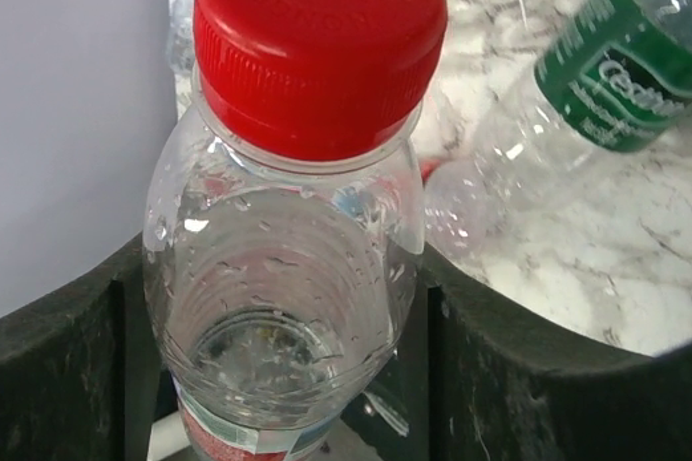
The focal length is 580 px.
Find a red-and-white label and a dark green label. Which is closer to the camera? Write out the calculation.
Red-and-white label: at (253, 451), depth ≈ 14.3 cm
Dark green label: at (623, 80), depth ≈ 23.4 cm
Compare the depths: 14.3 < 23.4
Closer: red-and-white label
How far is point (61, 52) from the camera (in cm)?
74.0
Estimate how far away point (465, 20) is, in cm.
36.6
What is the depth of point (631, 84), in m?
0.23
